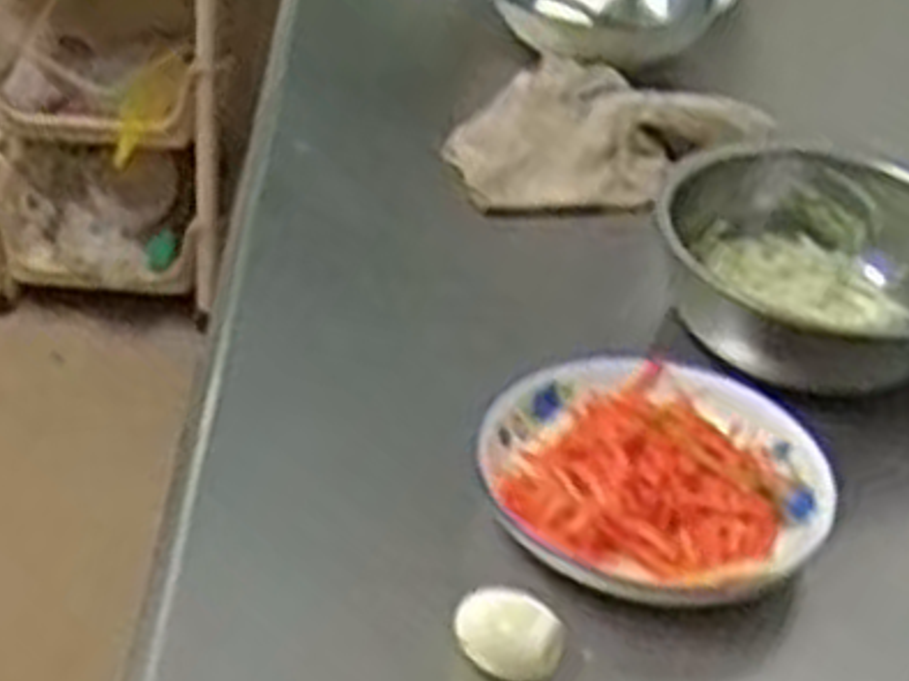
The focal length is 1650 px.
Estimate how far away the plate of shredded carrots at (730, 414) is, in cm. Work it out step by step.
Edges: (481, 479), (837, 479)
True size ≈ 19.5 cm
Apparent size = 837 - 481 = 356 px
Depth = focal length * true size / apparent size = 1650 * 19.5 / 356 = 90.4 cm
